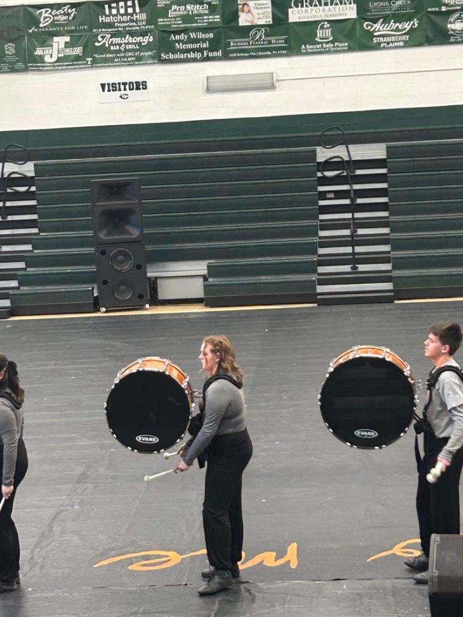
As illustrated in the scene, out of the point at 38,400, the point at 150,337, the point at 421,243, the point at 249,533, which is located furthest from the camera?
the point at 421,243

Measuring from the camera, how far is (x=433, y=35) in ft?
54.7

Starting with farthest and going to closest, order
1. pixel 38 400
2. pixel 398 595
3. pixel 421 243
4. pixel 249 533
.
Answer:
pixel 421 243
pixel 38 400
pixel 249 533
pixel 398 595

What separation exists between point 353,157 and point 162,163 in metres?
3.04

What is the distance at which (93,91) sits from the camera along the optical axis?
1728 centimetres

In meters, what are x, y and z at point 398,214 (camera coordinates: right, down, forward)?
(2.55, -1.43, 15.77)

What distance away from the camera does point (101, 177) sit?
16.3 m

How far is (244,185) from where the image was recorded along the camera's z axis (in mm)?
16045

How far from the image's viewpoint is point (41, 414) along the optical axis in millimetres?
9508

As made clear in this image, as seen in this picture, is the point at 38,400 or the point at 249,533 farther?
the point at 38,400

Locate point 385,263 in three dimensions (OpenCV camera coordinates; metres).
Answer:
(2.25, -0.66, 15.13)

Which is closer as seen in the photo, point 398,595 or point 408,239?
point 398,595

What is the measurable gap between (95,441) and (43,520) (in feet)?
5.58

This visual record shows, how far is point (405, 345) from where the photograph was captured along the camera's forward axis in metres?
11.4

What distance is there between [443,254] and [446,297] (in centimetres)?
68

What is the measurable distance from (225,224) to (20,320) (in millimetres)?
3464

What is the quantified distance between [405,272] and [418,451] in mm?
9135

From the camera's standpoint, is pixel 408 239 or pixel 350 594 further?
pixel 408 239

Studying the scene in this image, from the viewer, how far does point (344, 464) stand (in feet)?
25.6

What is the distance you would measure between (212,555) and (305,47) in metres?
12.5

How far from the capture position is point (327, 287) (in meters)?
14.8

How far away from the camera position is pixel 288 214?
15.8m

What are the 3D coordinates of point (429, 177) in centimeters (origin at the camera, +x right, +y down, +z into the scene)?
(302, -201, 1583)
